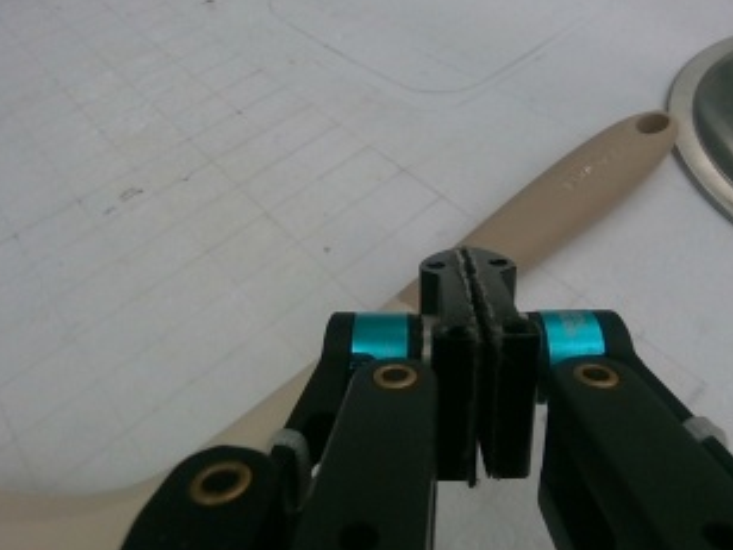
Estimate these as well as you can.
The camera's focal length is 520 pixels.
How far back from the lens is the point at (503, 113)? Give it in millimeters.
approx. 201 mm

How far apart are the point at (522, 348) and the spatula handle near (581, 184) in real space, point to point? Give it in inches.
approx. 4.4 in

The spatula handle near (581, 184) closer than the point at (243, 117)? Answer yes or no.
yes

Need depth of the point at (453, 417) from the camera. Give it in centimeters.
approx. 7.2 cm

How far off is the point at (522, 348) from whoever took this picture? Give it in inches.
approx. 2.7 in

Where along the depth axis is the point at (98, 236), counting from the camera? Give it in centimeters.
approx. 19.0 cm

